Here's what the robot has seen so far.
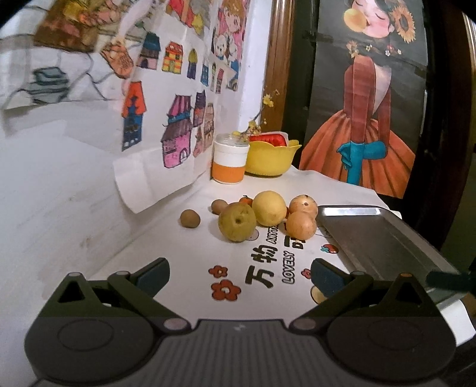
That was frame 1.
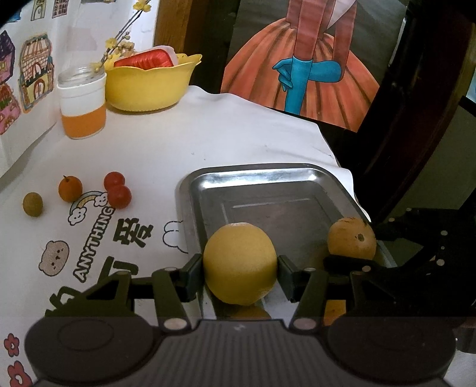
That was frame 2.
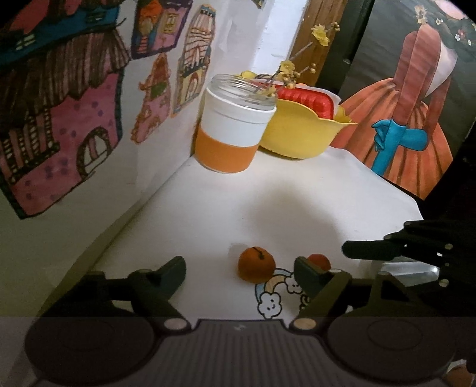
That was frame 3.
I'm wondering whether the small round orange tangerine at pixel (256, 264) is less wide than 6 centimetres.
Yes.
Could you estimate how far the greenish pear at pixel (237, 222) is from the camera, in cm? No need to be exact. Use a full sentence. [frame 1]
The camera sees the greenish pear at pixel (237, 222) at a depth of 28 centimetres.
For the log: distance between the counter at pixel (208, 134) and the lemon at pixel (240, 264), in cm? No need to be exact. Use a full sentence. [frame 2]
Going straight from the counter at pixel (208, 134) to the lemon at pixel (240, 264) covers 27 centimetres.
